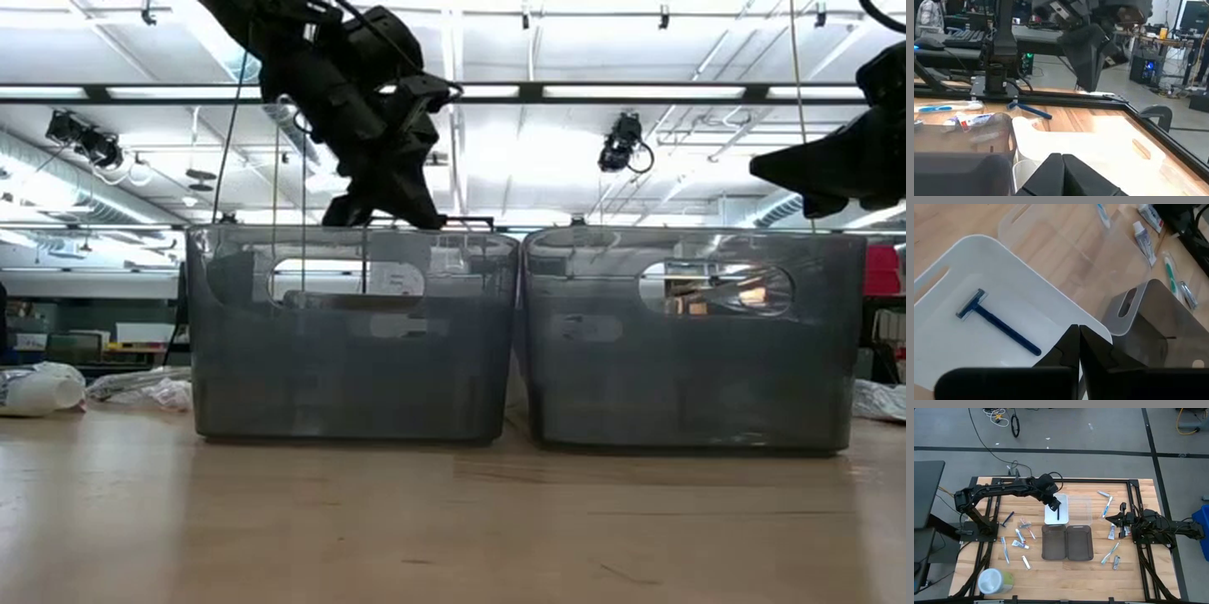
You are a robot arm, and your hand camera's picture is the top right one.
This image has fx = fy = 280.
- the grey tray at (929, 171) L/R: Left.
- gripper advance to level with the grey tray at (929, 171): 7.3 in.
